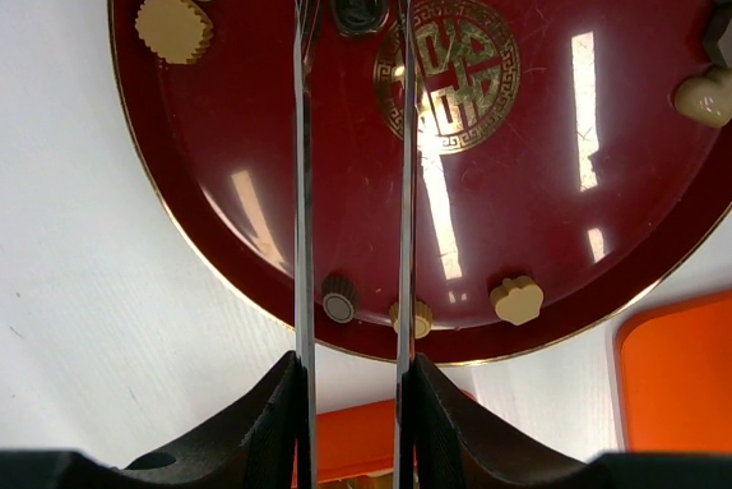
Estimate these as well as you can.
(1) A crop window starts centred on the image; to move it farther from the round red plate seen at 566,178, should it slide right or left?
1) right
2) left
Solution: 2)
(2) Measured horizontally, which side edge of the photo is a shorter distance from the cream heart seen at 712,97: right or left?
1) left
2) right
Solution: 2)
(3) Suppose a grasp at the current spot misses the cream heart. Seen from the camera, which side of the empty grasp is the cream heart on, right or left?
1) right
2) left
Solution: 1)
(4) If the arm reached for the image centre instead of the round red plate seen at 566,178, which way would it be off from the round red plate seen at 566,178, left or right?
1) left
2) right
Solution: 1)
